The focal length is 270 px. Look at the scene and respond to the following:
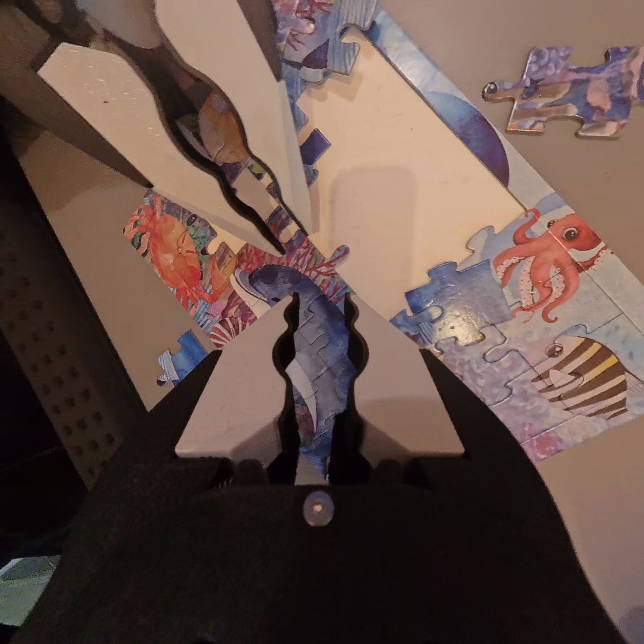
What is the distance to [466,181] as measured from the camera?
0.143 metres

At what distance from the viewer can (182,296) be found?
0.210m

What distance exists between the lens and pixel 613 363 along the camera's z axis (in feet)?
0.456

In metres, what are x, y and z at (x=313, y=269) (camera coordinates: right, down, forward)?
(-0.006, -0.034, 0.176)

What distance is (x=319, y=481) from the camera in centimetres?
20.4

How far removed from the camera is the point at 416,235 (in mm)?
155

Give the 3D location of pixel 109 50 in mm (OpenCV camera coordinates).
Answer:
(-69, -88, 87)

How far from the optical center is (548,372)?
14.8 cm

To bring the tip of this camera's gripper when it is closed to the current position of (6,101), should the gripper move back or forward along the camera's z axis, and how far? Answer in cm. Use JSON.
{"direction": "forward", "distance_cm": 7.3}

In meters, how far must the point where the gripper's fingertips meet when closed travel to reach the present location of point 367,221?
0.053

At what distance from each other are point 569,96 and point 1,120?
16.07 inches

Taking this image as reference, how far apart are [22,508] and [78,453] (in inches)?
3.25

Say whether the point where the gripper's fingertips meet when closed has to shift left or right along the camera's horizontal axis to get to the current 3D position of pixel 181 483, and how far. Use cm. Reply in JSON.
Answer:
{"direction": "left", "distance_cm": 3.0}

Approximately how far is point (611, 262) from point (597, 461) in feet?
0.354

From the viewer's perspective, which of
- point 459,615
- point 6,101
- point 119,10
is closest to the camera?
point 459,615

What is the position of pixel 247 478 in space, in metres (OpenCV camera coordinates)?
(-0.016, 0.033, 0.057)

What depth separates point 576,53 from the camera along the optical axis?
0.403ft

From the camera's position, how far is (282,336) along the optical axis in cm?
9.9

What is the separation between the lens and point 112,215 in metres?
0.215

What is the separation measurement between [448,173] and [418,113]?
0.036m

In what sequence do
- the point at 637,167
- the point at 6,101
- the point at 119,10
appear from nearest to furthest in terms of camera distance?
the point at 119,10
the point at 637,167
the point at 6,101

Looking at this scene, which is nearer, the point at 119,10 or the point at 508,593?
the point at 508,593

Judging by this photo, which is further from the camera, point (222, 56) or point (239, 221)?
point (239, 221)

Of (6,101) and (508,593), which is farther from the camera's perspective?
(6,101)

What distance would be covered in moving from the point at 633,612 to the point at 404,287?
0.759 feet

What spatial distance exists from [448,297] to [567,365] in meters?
0.071

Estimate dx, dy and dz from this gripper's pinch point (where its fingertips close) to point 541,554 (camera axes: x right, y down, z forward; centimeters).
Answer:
(3.8, 5.5, -10.5)
